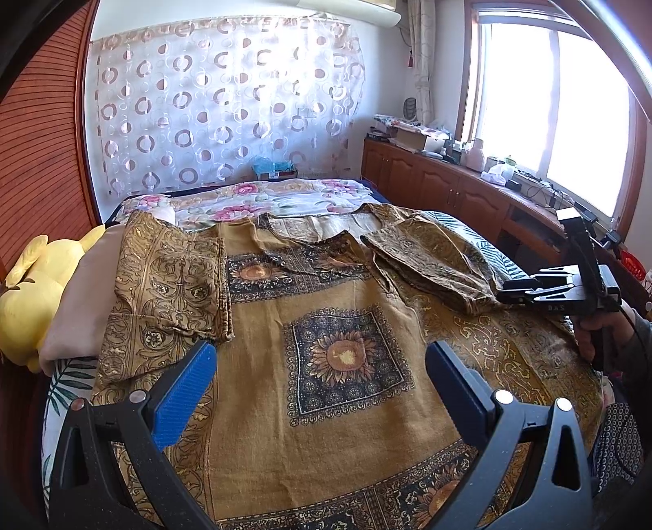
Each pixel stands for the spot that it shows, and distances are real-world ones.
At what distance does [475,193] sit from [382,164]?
0.94 metres

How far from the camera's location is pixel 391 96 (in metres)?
1.88

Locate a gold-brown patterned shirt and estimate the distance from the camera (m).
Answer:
[338,359], 0.197 m

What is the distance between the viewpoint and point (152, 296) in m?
0.19

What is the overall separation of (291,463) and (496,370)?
0.648 feet

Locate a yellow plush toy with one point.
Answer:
(29, 294)

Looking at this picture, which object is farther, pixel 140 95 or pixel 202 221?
pixel 140 95

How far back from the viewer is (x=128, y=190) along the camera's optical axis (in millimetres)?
1506

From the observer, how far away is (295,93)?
1.62 metres

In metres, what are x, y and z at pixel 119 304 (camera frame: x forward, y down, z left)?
(0.163, 0.026, 0.171)

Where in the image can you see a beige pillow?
[78,302]

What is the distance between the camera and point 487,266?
1.032ft

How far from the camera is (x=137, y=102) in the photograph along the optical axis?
1149mm

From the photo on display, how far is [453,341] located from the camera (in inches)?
8.47

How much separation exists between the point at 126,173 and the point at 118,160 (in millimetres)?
132

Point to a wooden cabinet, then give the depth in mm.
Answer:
(460, 195), 1316 mm

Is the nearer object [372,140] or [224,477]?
[224,477]

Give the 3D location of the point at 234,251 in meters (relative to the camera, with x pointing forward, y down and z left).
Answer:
(0.310, -0.029, 0.110)

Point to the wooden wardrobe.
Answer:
(37,155)

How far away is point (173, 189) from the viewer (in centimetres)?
168.3

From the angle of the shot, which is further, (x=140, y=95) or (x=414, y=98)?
(x=414, y=98)

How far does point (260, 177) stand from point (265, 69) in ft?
2.97
